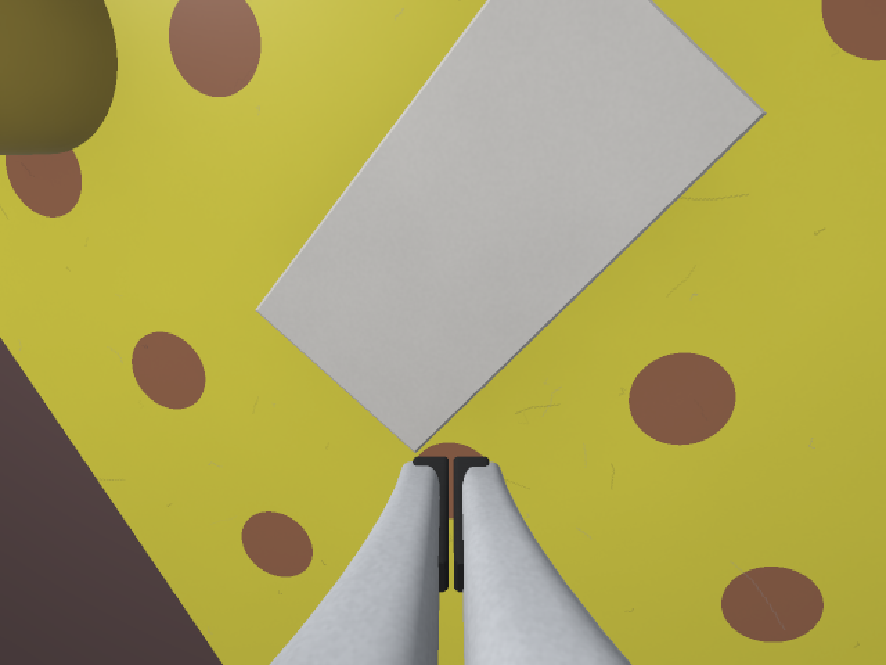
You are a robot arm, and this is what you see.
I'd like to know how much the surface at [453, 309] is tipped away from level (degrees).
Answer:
0°
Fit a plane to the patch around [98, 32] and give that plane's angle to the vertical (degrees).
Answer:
5°
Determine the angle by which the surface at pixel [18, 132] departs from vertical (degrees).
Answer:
4°
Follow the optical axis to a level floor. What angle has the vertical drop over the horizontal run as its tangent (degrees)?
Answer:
71°
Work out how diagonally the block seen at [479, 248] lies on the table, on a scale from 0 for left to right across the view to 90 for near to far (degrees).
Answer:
49°
